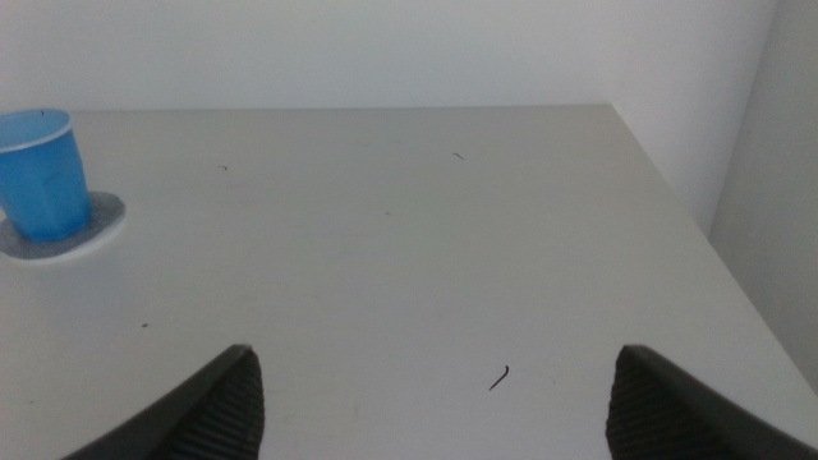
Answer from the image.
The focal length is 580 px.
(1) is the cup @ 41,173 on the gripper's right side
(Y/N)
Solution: N
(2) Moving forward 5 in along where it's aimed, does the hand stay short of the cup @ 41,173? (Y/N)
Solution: Y
